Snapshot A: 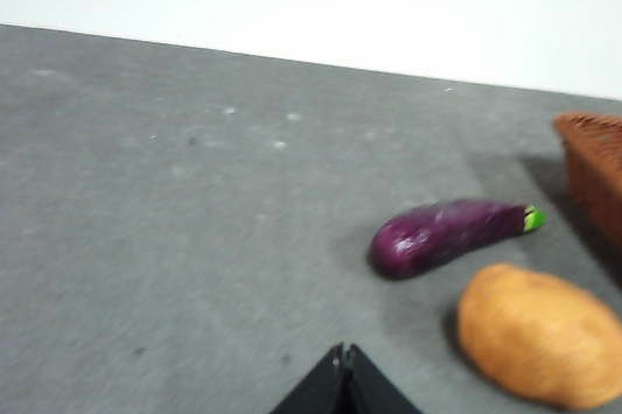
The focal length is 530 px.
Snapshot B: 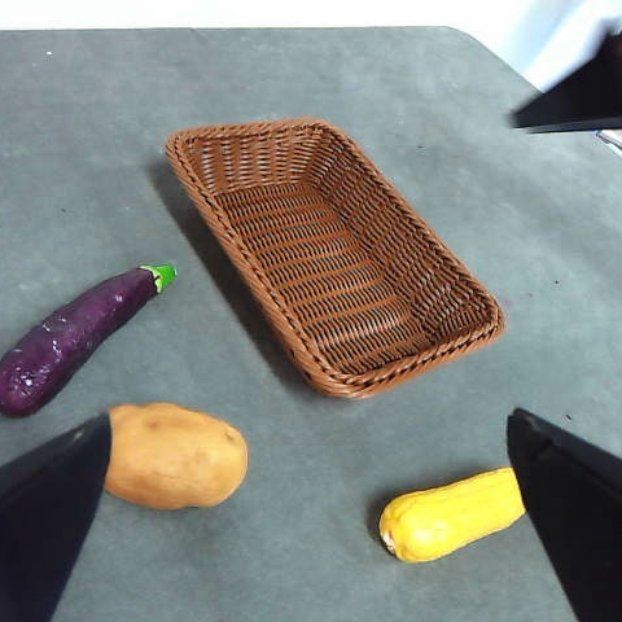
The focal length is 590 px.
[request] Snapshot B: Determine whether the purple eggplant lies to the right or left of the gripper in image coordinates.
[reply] left
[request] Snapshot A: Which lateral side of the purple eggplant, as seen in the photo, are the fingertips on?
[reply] left
